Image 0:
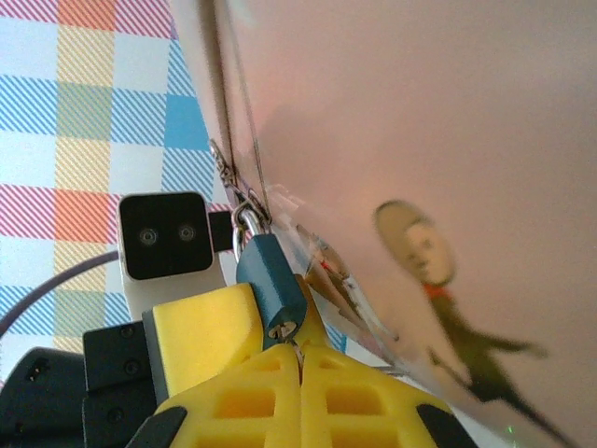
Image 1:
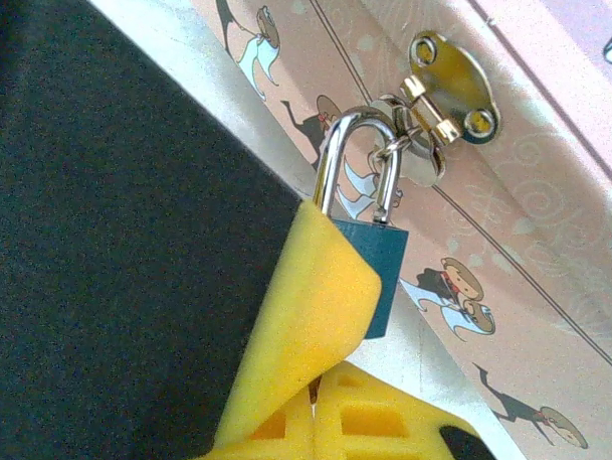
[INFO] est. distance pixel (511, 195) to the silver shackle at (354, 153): 4.6 cm
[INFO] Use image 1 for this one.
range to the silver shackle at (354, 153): 11.3 cm
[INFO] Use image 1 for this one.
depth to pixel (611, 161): 6.6 cm
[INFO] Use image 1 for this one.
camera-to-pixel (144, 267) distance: 4.1 cm
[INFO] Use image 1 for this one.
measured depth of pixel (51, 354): 4.0 cm
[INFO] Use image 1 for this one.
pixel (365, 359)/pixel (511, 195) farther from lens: Pixel (365, 359)
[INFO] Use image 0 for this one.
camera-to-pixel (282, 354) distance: 8.3 cm
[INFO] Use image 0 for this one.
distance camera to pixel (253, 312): 9.8 cm
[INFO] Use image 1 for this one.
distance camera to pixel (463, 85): 7.1 cm
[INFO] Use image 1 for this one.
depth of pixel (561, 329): 9.7 cm
